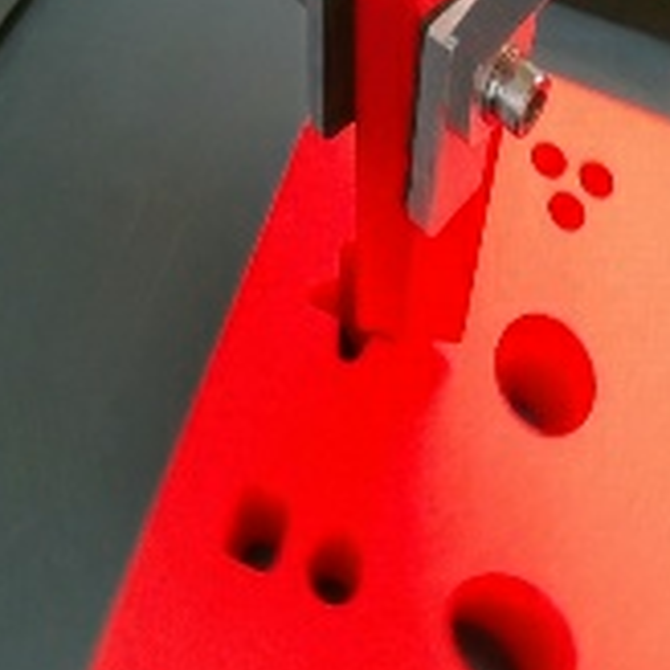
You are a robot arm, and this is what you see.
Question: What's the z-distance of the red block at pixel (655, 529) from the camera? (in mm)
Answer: 205 mm.

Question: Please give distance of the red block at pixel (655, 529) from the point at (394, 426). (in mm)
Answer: Around 87 mm.

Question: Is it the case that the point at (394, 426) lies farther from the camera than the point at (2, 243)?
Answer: no

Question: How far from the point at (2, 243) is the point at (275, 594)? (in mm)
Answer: About 184 mm apart.

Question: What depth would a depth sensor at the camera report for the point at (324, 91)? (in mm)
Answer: 142 mm, roughly.

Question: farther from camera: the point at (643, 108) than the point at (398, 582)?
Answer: yes

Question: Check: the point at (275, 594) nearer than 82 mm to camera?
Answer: no

